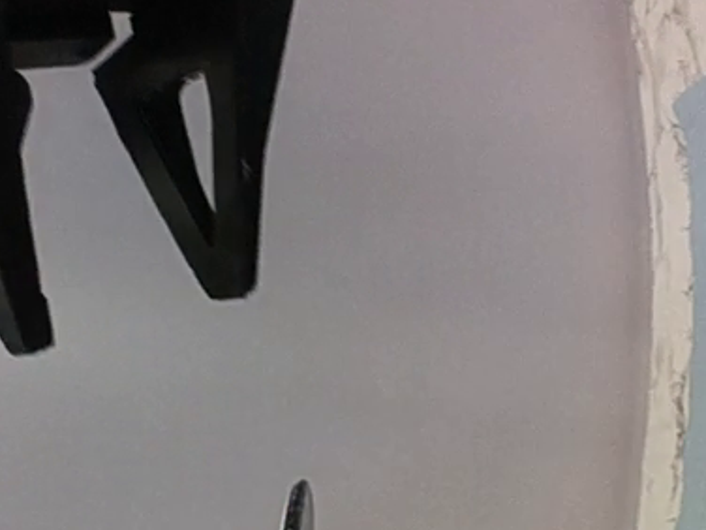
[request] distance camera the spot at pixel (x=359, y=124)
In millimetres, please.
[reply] 614 millimetres
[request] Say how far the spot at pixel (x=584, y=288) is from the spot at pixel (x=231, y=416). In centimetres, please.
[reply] 35.3 centimetres
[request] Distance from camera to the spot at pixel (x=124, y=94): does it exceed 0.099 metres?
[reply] yes
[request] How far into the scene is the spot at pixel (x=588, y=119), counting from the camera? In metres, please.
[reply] 0.601 metres
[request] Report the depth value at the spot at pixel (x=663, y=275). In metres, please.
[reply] 0.516 metres
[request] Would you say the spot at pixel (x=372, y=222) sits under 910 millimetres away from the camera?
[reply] yes
